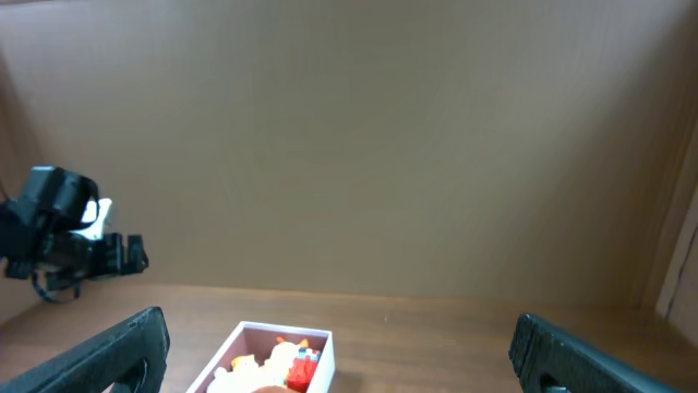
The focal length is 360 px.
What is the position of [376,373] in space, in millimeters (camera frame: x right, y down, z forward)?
(60, 346, 682)

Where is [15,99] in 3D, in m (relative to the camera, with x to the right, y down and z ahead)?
(-0.864, -0.249, 0.918)

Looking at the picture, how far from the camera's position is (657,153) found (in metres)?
0.699

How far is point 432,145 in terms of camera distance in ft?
2.524

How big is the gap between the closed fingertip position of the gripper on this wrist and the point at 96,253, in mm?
551

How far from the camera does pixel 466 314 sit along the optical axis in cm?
83.9

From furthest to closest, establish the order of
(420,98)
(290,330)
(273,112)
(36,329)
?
(36,329), (273,112), (420,98), (290,330)

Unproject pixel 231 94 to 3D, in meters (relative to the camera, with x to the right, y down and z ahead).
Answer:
(-0.261, -0.231, 0.808)

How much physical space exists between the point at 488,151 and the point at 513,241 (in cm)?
22.6

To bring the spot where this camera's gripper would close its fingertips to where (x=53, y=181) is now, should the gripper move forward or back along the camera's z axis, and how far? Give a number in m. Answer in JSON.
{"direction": "forward", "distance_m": 0.351}

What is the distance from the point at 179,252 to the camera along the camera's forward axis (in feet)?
3.260

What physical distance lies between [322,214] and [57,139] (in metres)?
0.744

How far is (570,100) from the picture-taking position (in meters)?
0.692

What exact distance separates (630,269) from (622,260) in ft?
0.099

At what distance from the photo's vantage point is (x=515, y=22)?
2.174 ft

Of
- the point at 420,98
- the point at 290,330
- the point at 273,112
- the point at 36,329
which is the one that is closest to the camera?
the point at 290,330

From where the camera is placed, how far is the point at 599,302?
0.827 m

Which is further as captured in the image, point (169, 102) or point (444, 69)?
point (169, 102)

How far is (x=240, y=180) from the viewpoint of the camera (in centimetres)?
88.2

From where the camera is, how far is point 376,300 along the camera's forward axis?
0.913m

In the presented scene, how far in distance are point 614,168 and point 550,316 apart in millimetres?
355

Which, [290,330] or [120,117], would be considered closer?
[290,330]

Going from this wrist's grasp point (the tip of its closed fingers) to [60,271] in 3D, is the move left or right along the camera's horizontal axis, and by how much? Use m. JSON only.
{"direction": "left", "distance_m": 0.373}

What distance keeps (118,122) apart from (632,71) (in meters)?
1.136

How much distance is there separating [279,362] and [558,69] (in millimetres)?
767

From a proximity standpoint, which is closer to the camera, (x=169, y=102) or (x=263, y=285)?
(x=169, y=102)

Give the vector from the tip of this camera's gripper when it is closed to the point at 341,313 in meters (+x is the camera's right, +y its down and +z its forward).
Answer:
(-0.009, 0.257, 0.776)
